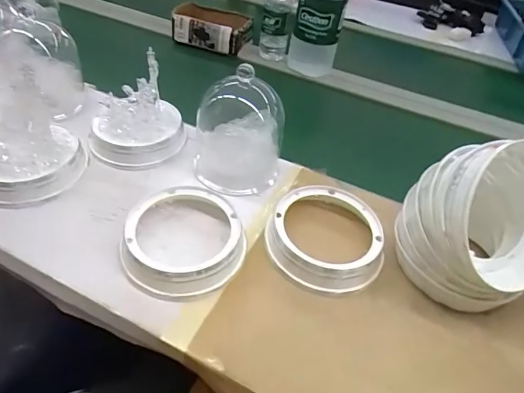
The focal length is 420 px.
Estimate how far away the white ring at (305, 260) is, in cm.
53.4
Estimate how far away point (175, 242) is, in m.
0.49
